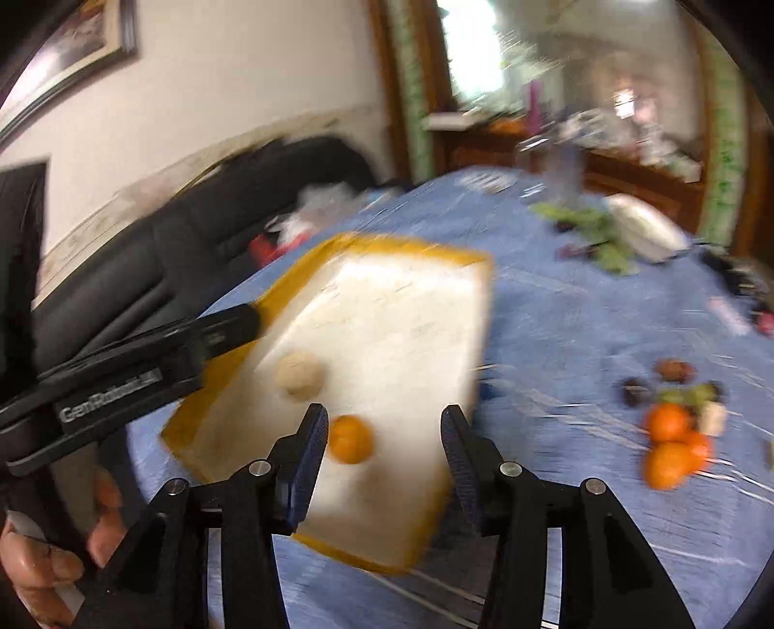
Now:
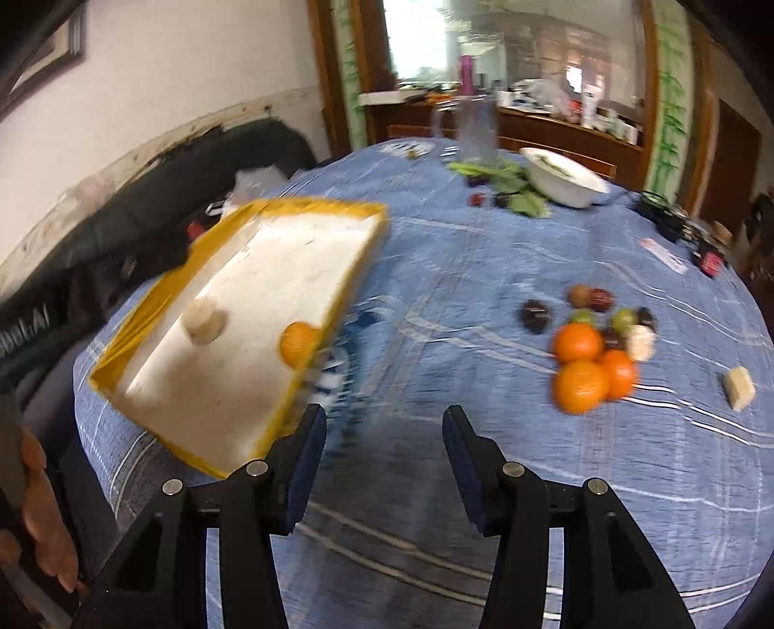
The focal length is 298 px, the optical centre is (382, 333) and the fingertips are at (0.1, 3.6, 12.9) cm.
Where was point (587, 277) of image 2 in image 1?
[672, 346]
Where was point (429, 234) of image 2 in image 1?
[532, 291]
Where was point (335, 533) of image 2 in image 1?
[461, 609]
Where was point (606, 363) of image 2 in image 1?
[689, 443]
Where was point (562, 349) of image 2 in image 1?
[656, 429]
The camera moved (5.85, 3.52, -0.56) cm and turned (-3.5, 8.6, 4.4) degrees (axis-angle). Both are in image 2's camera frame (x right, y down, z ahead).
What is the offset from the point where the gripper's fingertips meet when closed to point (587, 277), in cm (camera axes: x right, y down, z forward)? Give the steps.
Same point in image 1: (672, 346)
Lens distortion: too large to triangulate
Depth: about 24.3 cm
Right of the camera: about 20.7 cm
Down from the camera: about -5.7 cm
From the fingertips = (right, down, depth) - fingertips = (20.7, -5.7, 24.3) - (0.1, 3.6, 12.9) = (20.6, -9.3, 11.4) cm
Would the fingertips close on that exact spot? no
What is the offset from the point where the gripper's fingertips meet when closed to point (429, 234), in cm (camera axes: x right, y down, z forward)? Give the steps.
Same point in image 1: (532, 291)
Lens distortion: too large to triangulate
Depth: about 30.9 cm
Right of the camera: about 5.2 cm
Down from the camera: about -10.9 cm
From the fingertips = (right, down, depth) - fingertips = (5.2, -10.9, 30.9) - (0.1, 3.6, 12.9) = (5.1, -14.5, 18.0) cm
Would the fingertips close on that exact spot? no
